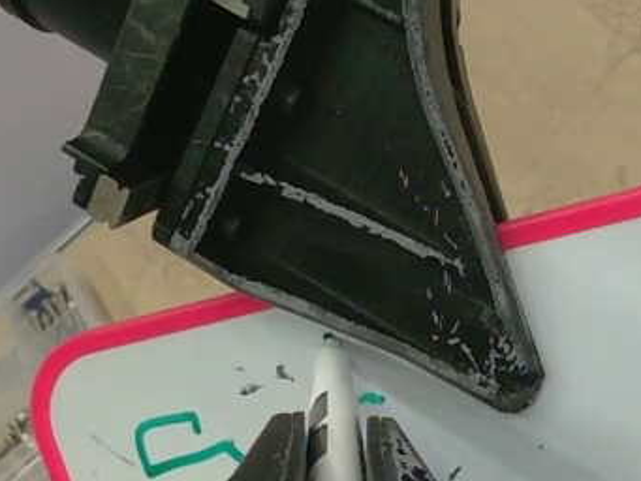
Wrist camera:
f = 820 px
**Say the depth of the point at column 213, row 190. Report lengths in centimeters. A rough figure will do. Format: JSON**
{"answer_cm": 16}

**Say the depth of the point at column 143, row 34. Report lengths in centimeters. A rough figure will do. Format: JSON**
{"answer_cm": 15}

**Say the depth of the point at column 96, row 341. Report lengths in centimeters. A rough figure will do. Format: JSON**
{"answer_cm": 21}

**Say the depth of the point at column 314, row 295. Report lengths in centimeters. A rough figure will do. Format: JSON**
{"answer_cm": 17}

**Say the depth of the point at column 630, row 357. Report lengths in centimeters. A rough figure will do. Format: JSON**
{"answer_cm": 17}

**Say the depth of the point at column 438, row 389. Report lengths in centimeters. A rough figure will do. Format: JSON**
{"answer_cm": 19}

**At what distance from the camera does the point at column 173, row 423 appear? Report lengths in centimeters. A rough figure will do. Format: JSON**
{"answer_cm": 21}

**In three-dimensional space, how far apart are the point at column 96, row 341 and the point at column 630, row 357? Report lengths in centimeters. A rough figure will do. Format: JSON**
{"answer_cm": 13}

